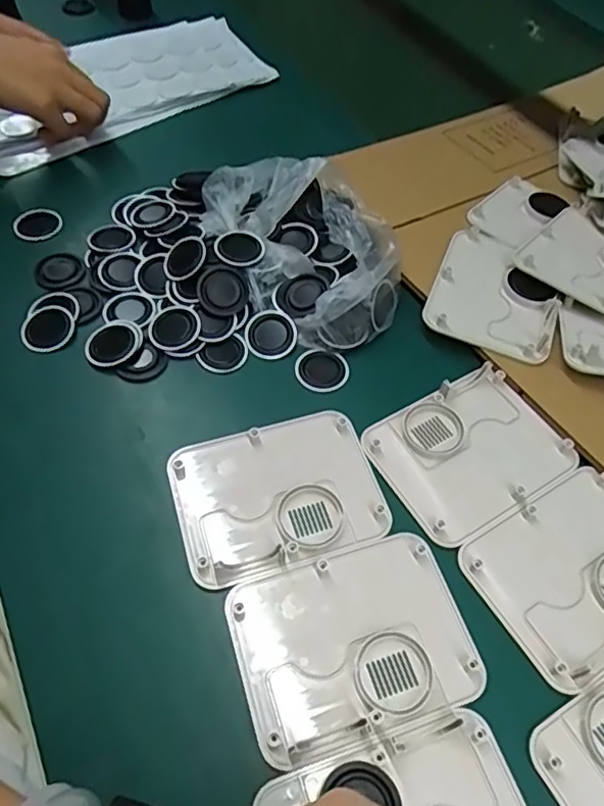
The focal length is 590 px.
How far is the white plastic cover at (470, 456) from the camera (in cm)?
40.0
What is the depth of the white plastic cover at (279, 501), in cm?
37.6
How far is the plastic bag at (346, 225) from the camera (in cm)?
47.2
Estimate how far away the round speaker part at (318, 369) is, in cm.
43.7
